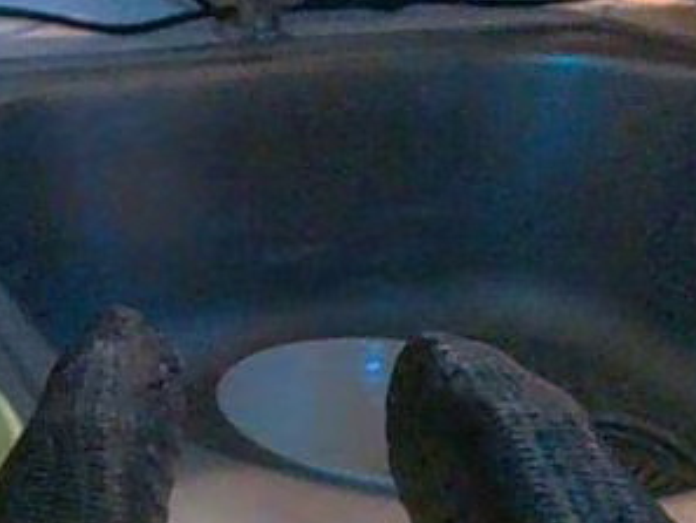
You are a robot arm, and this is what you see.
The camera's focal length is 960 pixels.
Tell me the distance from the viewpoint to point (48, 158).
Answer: roughly 43.8 centimeters
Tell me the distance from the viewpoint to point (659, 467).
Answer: roughly 53.4 centimeters
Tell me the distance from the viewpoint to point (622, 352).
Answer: roughly 61.7 centimeters
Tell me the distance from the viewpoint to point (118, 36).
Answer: roughly 53.2 centimeters
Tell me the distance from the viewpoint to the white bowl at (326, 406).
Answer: roughly 45.0 centimeters
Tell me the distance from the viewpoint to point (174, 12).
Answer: roughly 55.6 centimeters
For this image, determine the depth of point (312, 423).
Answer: roughly 44.0 centimeters
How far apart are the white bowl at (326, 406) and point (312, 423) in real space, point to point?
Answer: roughly 1.3 centimeters
